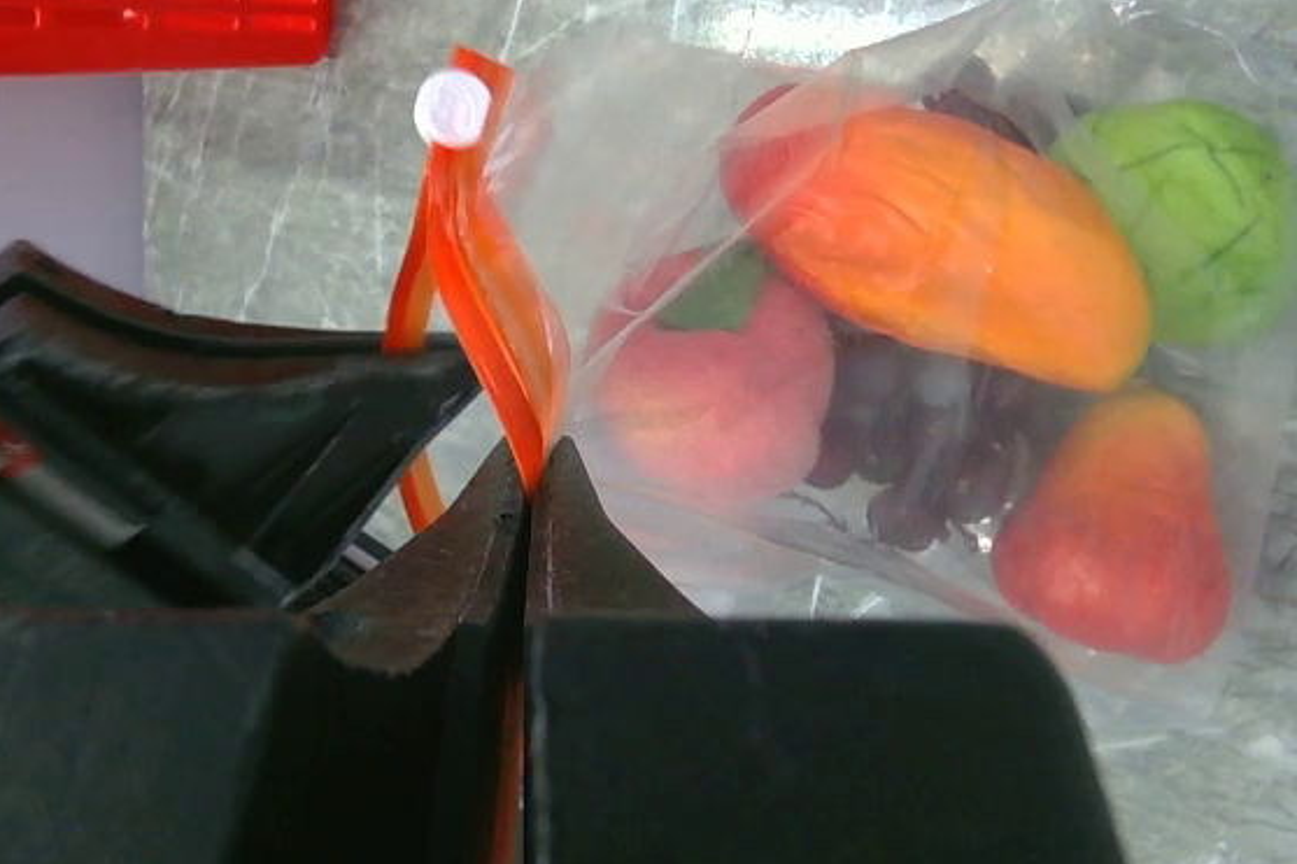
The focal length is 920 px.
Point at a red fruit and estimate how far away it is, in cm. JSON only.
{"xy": [1114, 550], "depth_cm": 26.9}
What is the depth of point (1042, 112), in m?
0.291
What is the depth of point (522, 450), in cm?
12.9
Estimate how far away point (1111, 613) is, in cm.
27.2
